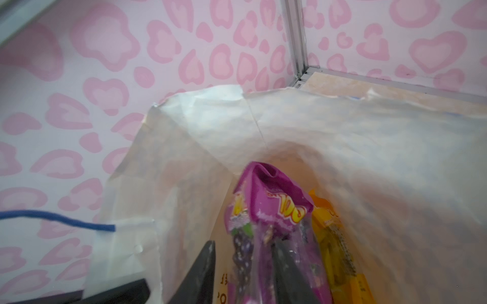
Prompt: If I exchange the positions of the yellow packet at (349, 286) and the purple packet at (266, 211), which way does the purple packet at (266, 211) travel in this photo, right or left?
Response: right

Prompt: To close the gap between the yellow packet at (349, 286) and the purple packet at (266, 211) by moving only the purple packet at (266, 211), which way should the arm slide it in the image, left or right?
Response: right

